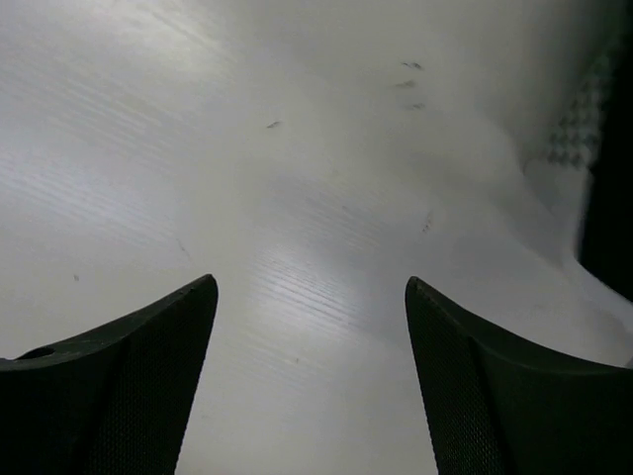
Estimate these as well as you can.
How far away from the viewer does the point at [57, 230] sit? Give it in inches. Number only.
9.4
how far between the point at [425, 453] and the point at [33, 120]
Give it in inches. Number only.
15.0
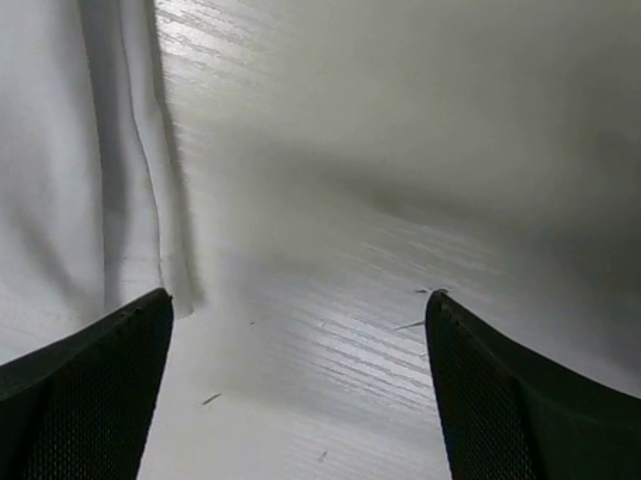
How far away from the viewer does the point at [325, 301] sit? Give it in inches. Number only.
7.2
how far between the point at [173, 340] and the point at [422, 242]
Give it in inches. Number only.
3.5
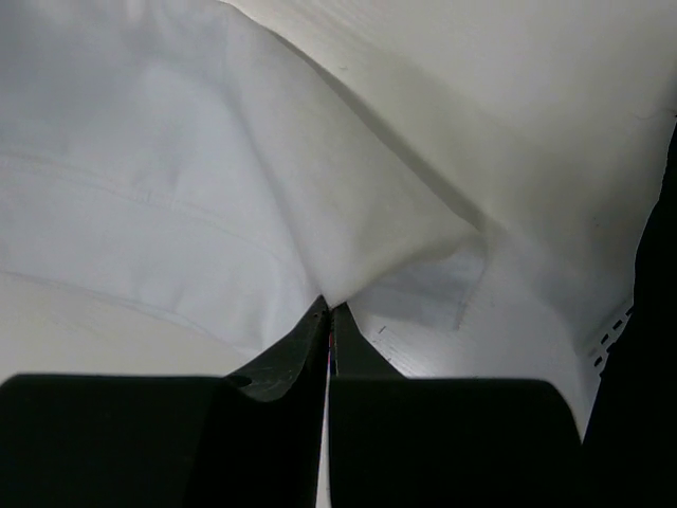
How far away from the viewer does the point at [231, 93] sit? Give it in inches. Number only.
9.1
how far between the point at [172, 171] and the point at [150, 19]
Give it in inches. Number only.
3.2
